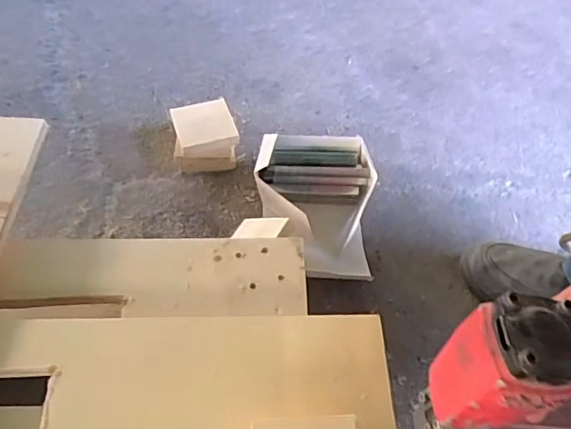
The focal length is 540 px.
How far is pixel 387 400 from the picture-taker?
41.4 centimetres

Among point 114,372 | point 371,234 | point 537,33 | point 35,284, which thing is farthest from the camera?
point 537,33

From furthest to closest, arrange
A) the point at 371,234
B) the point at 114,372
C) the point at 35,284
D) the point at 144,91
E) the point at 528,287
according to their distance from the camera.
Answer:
the point at 144,91, the point at 371,234, the point at 528,287, the point at 35,284, the point at 114,372

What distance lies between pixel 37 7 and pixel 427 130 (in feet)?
2.209

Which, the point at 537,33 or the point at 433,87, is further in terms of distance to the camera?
the point at 537,33

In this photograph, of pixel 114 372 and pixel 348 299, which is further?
pixel 348 299

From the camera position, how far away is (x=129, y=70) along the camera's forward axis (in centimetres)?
81.6

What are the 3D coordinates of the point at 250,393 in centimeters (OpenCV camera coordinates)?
(-2.7, 13.8, 41.8)

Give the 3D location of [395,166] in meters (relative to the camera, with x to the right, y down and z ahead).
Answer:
(0.150, -0.065, 0.733)

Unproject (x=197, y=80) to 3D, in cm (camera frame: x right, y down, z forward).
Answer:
(-13.3, -20.2, 81.2)

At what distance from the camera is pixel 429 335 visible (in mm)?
566

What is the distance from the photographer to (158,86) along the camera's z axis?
0.799 m

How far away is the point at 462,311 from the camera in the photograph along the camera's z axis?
0.582 metres

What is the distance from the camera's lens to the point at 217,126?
0.689 meters

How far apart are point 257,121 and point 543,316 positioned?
0.557 meters

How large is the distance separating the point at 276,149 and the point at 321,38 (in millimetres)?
323

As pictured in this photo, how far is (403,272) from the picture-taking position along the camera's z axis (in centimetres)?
62.1

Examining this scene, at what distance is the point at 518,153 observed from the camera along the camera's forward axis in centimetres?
76.1

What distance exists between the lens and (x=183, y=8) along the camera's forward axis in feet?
2.991

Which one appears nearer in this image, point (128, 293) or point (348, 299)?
point (128, 293)

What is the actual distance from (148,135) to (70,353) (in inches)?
15.12

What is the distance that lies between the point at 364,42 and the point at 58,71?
1.582 ft

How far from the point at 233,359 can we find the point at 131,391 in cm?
8.0
